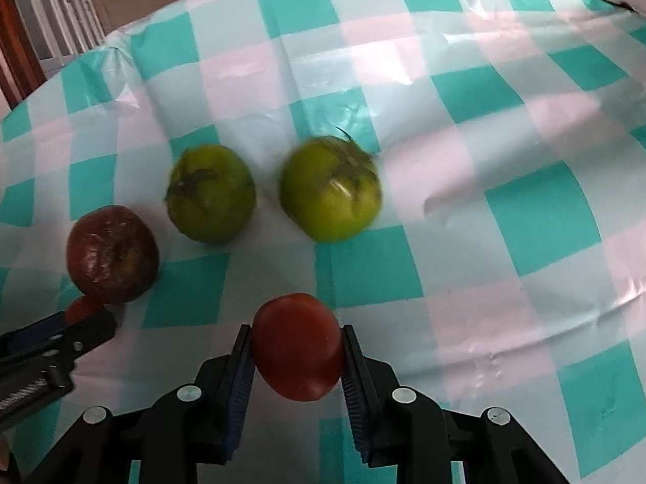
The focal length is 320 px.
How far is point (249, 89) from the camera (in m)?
0.21
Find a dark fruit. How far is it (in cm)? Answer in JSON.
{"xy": [113, 258], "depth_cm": 16.7}
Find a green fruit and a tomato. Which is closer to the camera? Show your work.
Green fruit: at (210, 195), depth ≈ 18.4 cm
Tomato: at (295, 334), depth ≈ 10.3 cm
Comparison: 10.3 < 18.4
Answer: tomato
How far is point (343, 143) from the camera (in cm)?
16.9
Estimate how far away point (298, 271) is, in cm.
18.5
